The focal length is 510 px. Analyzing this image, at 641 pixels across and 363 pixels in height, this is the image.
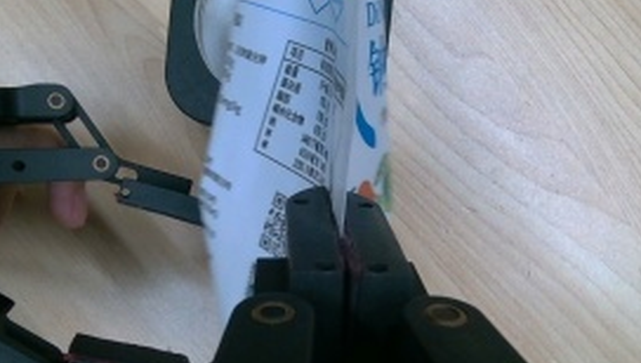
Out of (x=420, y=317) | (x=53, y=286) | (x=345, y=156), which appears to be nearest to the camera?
(x=420, y=317)

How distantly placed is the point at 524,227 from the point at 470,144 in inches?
1.93

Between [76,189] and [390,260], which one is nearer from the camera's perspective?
[390,260]

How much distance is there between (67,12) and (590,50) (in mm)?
257

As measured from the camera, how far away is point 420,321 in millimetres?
71

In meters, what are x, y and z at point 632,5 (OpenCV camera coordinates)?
(0.151, -0.085, 0.263)

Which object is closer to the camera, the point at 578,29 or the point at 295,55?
the point at 295,55

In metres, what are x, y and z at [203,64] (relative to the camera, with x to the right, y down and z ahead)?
(-0.039, -0.039, 0.170)

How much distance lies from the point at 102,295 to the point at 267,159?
17.5 cm

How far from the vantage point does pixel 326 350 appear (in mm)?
79

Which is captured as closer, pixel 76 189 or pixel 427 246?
pixel 76 189

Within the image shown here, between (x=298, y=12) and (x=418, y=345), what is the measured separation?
75 millimetres

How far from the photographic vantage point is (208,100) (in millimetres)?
170

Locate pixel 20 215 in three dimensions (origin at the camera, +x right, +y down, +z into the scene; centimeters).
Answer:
(-15.1, 1.7, 24.6)

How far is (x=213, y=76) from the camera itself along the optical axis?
0.560 feet

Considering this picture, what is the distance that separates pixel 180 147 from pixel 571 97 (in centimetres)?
19.3

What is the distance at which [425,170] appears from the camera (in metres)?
0.26

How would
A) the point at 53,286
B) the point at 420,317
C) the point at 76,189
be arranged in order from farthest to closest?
the point at 53,286
the point at 76,189
the point at 420,317

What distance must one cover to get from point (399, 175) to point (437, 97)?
0.04 m

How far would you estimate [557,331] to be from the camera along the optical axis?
0.851 ft

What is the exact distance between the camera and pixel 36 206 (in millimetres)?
247

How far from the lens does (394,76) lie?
0.26m

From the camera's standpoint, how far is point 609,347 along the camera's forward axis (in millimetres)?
261
